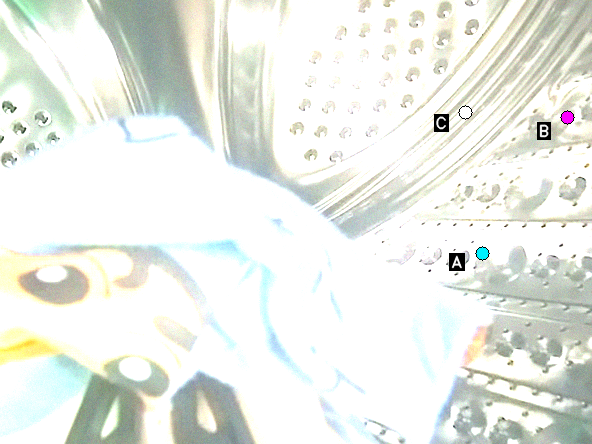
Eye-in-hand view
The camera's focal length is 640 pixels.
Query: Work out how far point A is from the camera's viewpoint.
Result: 13.3in
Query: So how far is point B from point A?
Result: 3.1in
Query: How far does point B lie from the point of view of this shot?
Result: 13.3in
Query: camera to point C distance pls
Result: 14.1in
